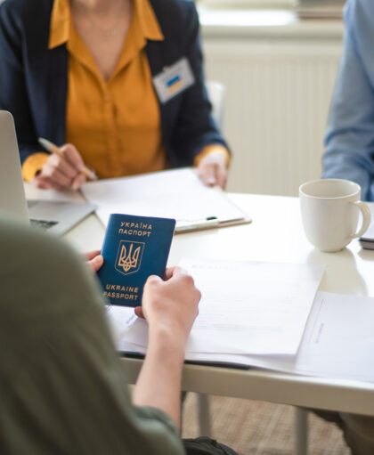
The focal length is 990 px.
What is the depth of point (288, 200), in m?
1.614
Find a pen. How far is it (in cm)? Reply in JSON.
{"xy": [60, 154], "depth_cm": 170.5}
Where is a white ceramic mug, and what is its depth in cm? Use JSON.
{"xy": [332, 213], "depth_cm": 140.1}
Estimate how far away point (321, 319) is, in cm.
124.1
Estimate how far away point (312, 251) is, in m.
1.426
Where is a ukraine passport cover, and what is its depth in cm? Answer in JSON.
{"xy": [134, 255], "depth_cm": 130.3}
